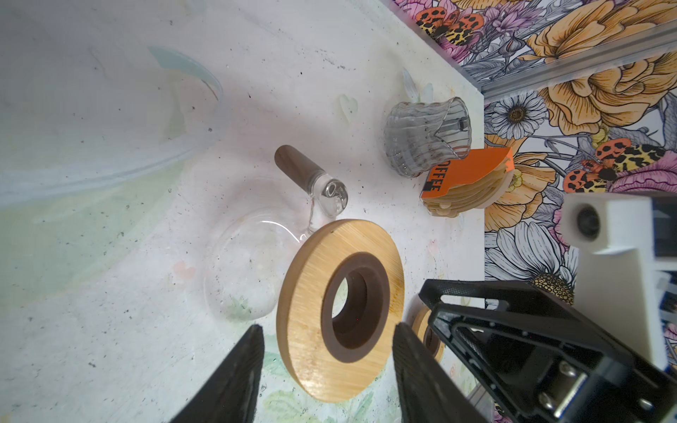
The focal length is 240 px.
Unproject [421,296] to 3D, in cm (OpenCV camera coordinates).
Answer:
(7.1, 6.7, 18.5)

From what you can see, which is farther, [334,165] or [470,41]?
[470,41]

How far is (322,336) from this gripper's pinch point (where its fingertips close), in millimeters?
37

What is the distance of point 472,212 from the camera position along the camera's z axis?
58.4 cm

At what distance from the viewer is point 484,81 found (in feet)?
2.181

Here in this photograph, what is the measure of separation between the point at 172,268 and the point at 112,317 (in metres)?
0.044

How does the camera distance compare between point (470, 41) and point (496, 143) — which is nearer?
point (470, 41)

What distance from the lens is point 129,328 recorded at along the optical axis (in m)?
0.171

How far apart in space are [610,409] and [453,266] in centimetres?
41.0

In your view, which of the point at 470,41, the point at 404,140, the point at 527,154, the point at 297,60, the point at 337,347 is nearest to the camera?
the point at 337,347

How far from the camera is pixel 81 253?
156 millimetres

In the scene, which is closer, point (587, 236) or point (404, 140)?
point (587, 236)

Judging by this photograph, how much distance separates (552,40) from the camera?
1.656 ft

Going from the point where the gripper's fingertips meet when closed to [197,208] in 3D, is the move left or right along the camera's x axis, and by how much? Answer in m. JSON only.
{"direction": "left", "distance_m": 0.110}

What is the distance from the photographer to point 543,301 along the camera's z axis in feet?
0.542

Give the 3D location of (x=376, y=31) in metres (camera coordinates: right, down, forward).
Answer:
(0.069, -0.239, 0.354)

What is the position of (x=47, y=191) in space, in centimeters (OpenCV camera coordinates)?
(-17.5, -0.7, 14.7)

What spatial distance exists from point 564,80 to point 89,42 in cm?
86.6

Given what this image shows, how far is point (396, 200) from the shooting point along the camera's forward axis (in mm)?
381

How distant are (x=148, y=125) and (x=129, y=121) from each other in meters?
0.011

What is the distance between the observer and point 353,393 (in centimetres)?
14.3

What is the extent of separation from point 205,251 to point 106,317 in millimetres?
71

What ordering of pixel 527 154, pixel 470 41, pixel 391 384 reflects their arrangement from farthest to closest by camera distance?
pixel 527 154
pixel 470 41
pixel 391 384

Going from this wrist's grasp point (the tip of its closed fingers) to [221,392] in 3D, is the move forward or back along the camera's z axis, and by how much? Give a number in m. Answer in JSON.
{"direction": "back", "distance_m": 0.031}

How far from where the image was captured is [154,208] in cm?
18.1

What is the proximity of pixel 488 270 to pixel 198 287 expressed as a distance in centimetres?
76.5

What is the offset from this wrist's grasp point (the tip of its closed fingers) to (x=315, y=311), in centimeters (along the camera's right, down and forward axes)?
(-0.7, 0.2, 3.1)
